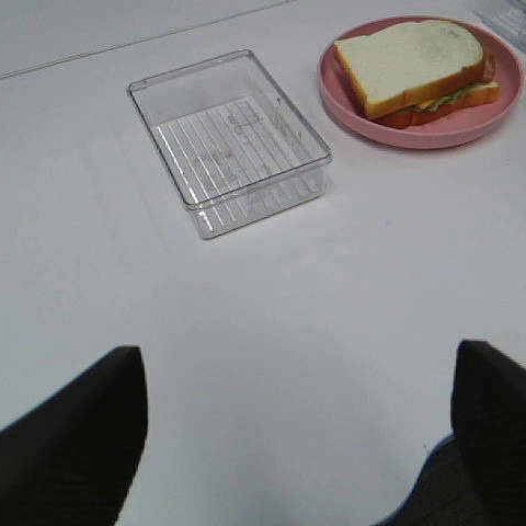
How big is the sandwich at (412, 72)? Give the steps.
Physical size: about 13.6 cm
Endpoints: (350, 90), (484, 52)
Apparent size = sqrt((484 - 350)^2 + (90 - 52)^2) = 139 px
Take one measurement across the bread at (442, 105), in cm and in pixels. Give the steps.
Physical size: about 12.5 cm
Endpoints: (384, 124), (499, 88)
Apparent size = sqrt((499 - 384)^2 + (124 - 88)^2) = 121 px
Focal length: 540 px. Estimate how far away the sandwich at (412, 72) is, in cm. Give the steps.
Distance from the camera = focal length * physical size / apparent size = 540 * 13.6 / 139 = 52.8 cm
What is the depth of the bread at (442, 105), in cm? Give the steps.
Distance from the camera = focal length * physical size / apparent size = 540 * 12.5 / 121 = 55.8 cm
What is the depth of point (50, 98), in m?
0.607
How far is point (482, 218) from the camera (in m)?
0.471
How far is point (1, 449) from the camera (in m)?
0.077
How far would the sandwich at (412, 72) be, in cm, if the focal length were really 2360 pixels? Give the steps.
Distance from the camera = focal length * physical size / apparent size = 2360 * 13.6 / 139 = 230.9 cm
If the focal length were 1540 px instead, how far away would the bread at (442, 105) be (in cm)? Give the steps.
Distance from the camera = focal length * physical size / apparent size = 1540 * 12.5 / 121 = 159.1 cm
